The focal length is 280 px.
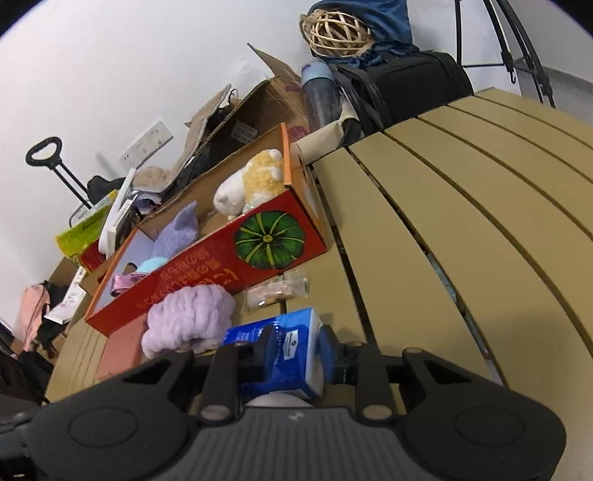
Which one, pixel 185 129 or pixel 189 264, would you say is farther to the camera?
pixel 185 129

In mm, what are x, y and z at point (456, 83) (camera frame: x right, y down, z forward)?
(354, -412, 434)

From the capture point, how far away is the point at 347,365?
0.307ft

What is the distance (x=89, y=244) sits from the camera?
46.4cm

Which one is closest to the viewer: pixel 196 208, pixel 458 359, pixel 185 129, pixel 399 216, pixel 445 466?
pixel 445 466

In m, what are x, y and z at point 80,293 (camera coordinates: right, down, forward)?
(-0.853, 0.100, 0.836)

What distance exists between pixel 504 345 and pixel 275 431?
0.13m

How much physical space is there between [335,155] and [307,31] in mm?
570

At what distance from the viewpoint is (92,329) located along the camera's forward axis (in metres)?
0.47

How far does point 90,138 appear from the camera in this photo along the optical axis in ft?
2.62

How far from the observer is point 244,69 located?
2.336 feet

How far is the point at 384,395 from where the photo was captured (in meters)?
0.06

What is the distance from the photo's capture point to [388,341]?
0.506 ft

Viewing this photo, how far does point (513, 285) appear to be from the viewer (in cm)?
12.8

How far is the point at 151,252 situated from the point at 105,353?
0.21 meters

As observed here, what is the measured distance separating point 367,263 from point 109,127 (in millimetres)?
1126

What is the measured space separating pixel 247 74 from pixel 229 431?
0.95 meters

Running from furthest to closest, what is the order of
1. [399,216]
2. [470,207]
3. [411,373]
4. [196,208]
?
1. [196,208]
2. [399,216]
3. [470,207]
4. [411,373]

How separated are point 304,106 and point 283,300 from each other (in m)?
0.44

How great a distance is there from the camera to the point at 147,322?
26.4cm

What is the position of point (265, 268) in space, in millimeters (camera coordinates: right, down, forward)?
(-29, 1, 243)

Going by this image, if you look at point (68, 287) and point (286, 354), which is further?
point (68, 287)

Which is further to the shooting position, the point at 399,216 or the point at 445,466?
the point at 399,216
